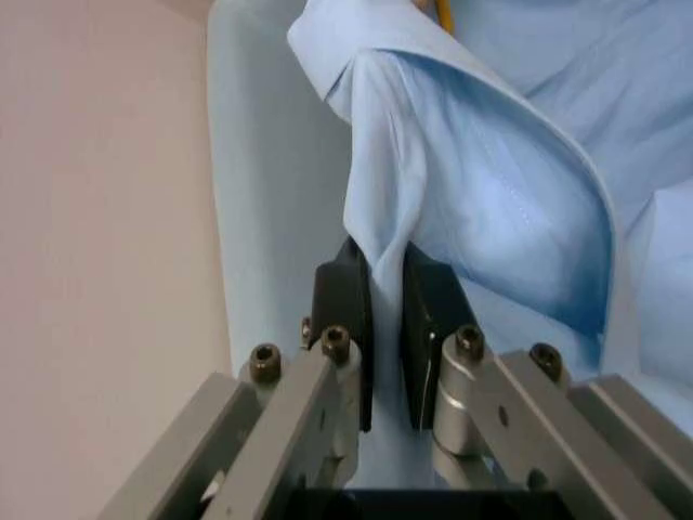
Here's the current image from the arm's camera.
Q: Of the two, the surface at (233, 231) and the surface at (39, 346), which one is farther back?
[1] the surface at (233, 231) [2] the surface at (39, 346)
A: [1] the surface at (233, 231)
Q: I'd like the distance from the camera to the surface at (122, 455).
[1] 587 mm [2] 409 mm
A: [2] 409 mm
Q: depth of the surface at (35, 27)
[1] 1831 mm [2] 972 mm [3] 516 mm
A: [3] 516 mm
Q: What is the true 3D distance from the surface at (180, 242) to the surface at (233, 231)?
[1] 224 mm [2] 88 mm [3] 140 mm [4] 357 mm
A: [2] 88 mm
